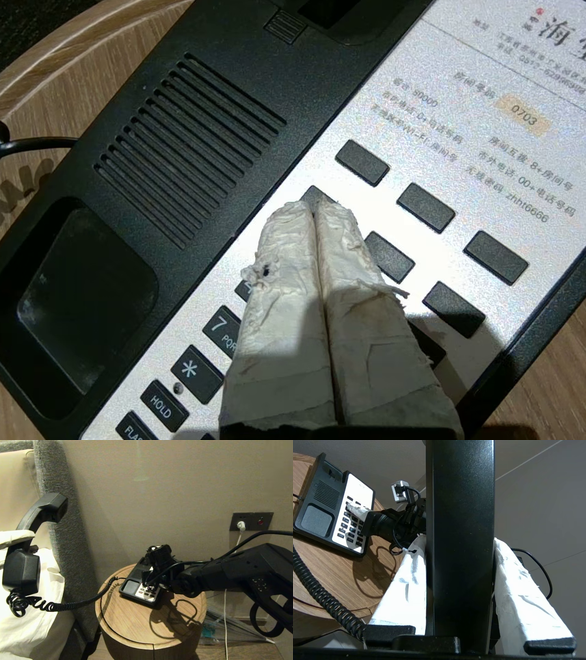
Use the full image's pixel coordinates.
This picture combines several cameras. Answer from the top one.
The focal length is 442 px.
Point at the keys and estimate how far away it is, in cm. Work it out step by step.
Pixel: (427, 206)
Edges: (404, 191), (449, 224)
Size in the image = √((449 − 404)² + (224 − 191)²) = 56 px
True size ≈ 1.5 cm
Depth = focal length × true size ÷ size in the image = 442 × 1.5 ÷ 56 = 11.8 cm
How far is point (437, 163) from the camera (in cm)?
12.6
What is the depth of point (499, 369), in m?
0.112
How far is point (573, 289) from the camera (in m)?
0.111
